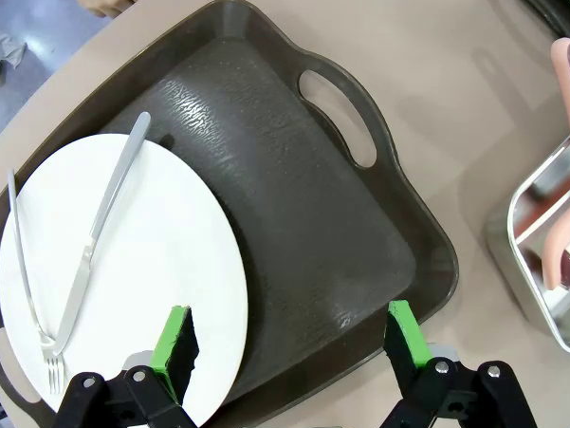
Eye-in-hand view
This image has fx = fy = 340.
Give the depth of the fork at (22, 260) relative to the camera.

24.2 cm

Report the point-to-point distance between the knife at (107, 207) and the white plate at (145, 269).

5.6 cm

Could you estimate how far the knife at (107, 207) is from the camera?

23.9 cm

